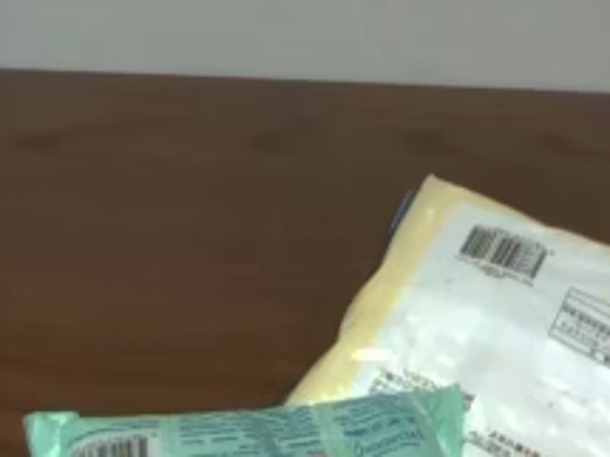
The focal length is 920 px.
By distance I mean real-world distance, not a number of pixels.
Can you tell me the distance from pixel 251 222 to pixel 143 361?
118mm

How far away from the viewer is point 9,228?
442mm

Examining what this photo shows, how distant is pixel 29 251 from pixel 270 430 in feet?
0.695

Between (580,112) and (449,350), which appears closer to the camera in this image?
(449,350)

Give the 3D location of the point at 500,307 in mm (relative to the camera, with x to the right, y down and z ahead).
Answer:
(60, 25, 301)

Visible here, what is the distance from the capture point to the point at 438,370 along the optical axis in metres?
0.291

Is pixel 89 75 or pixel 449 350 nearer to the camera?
pixel 449 350

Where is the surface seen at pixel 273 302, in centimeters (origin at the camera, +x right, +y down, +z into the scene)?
(-1.5, 3.3, 41.0)

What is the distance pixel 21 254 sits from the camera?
42.3 centimetres

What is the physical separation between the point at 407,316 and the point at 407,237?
0.115 ft

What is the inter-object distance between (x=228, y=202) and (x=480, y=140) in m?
0.171

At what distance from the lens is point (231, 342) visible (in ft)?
1.260

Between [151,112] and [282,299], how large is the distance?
0.666 feet

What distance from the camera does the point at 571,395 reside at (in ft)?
0.935

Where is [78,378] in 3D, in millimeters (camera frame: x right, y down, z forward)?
(-90, 59, 354)

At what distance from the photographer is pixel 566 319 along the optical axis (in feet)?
0.978

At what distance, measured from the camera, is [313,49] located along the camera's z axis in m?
0.616

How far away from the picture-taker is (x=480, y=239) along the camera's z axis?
31.9cm

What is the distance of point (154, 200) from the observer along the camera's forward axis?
47.7 cm

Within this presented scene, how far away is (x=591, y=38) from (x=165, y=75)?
0.278 metres
